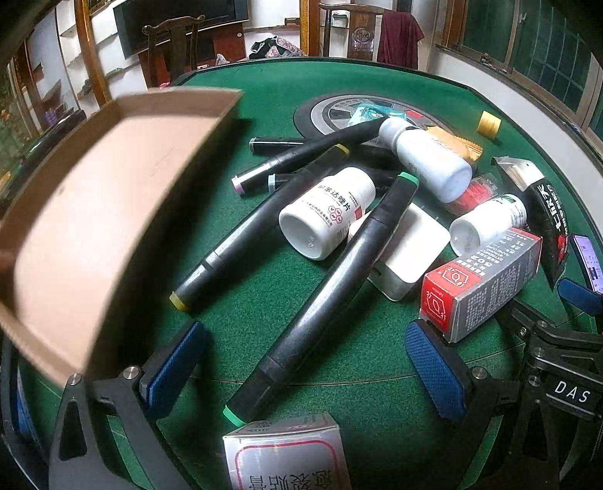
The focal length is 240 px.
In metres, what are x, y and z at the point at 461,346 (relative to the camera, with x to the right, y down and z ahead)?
(0.093, 0.058, 0.105)

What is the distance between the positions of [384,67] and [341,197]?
1.980ft

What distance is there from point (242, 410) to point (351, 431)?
0.173ft

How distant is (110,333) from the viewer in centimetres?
9.3

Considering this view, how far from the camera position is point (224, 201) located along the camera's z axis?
171mm

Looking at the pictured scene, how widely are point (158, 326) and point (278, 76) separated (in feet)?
1.511

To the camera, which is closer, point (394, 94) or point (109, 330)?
point (109, 330)

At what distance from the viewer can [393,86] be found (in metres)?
0.357

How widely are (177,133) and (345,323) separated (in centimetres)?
24.0

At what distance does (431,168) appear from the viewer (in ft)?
0.449

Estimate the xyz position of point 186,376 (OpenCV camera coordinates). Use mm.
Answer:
(-51, 57, 84)

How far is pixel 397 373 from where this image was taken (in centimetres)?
10.1

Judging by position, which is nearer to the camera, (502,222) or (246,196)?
(502,222)

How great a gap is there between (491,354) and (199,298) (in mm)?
181

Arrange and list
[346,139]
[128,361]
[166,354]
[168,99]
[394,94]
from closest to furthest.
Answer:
[166,354] < [128,361] < [346,139] < [168,99] < [394,94]

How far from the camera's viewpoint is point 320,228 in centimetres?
11.4

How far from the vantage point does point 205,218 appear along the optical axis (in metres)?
0.162

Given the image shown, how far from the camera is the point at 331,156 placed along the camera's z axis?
5.87 inches

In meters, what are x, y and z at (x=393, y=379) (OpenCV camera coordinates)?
(0.047, 0.068, 0.099)

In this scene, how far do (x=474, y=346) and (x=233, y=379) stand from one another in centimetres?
13.9

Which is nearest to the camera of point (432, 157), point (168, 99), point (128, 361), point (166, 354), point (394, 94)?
point (166, 354)

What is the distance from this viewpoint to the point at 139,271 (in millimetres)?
123

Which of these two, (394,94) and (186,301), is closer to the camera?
(186,301)
